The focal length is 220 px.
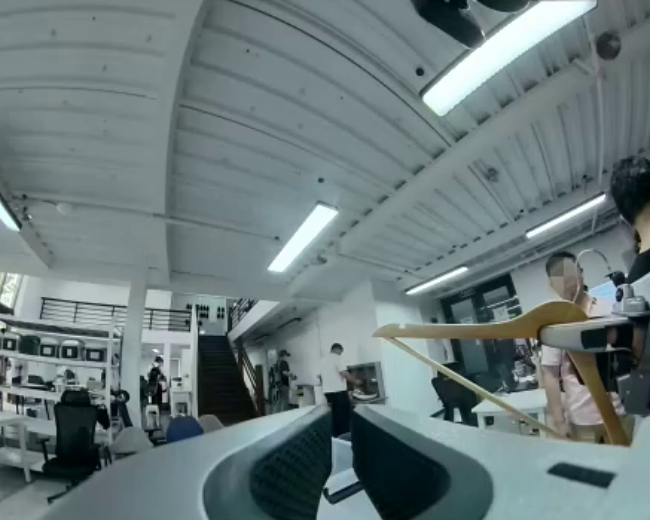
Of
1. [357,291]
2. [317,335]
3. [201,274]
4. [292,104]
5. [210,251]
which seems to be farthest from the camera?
[317,335]

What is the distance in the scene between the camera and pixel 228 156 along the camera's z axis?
5.462 ft

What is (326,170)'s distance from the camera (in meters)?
1.911

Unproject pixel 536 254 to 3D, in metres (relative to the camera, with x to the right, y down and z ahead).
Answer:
(4.039, -0.261, 3.352)

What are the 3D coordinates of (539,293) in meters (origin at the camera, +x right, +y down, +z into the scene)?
(4.377, 0.513, 3.461)

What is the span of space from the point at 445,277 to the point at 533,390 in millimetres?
2128

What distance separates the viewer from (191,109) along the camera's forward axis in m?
1.260

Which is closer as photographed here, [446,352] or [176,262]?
[176,262]

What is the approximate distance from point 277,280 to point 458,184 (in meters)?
3.018

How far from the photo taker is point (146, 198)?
1804 millimetres

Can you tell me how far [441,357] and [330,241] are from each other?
12.516 ft

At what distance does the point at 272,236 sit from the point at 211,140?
135.5cm

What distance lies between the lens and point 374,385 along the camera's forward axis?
3.217 meters

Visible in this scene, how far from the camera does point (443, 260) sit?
3662 mm

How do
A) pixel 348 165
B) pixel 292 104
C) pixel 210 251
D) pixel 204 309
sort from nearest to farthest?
1. pixel 292 104
2. pixel 348 165
3. pixel 210 251
4. pixel 204 309

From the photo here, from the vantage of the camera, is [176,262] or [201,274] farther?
[201,274]

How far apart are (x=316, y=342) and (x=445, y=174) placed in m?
4.180

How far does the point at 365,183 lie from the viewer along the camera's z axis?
2.082 m

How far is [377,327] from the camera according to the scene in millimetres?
3640

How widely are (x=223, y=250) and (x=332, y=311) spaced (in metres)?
2.646

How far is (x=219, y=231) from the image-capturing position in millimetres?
2245

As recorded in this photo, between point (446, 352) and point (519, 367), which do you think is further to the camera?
point (446, 352)

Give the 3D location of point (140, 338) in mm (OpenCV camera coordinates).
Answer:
(-2544, 968, 2461)
